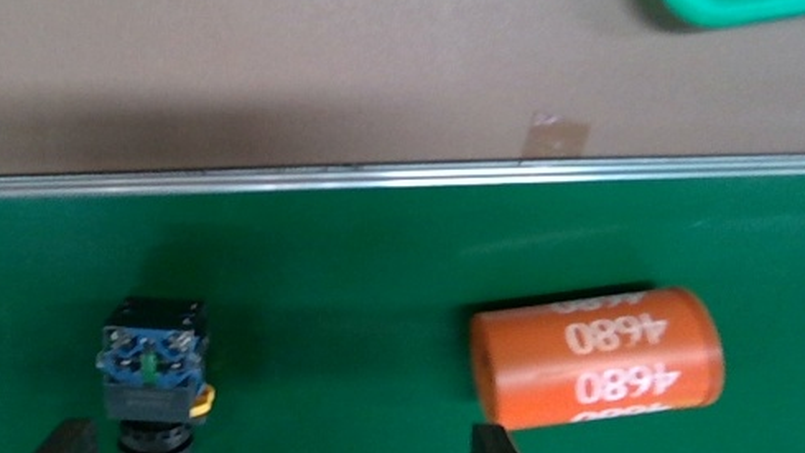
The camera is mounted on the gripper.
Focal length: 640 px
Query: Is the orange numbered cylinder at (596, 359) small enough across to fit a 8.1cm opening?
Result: yep
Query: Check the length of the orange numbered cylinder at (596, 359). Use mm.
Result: Best guess, 93mm.
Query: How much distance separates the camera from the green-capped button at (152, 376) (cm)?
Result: Close to 23.2cm.
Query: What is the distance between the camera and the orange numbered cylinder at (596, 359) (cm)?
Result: I'd estimate 23.6cm.
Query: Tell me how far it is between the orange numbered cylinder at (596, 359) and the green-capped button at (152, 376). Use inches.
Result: Around 6.5in.
